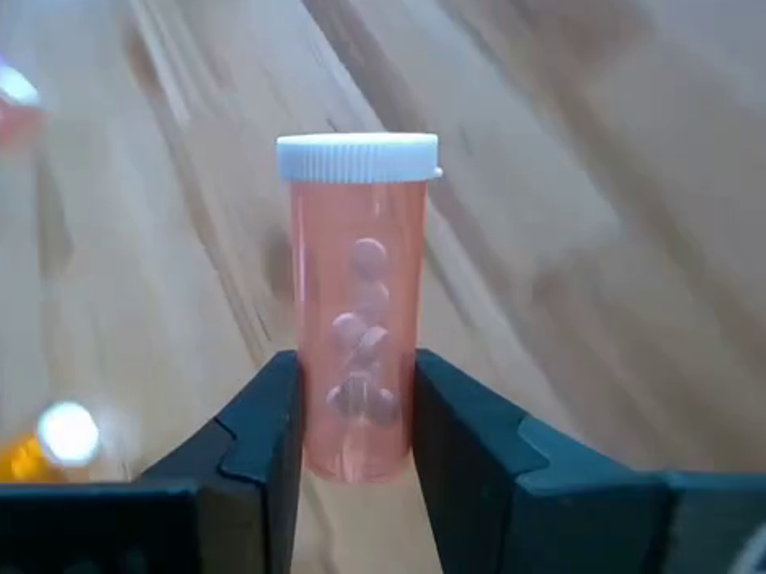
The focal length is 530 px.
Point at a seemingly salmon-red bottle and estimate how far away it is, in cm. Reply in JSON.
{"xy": [358, 306], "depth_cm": 8.8}
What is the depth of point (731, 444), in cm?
13.2
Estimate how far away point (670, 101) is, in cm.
15.6
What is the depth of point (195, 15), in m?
0.288
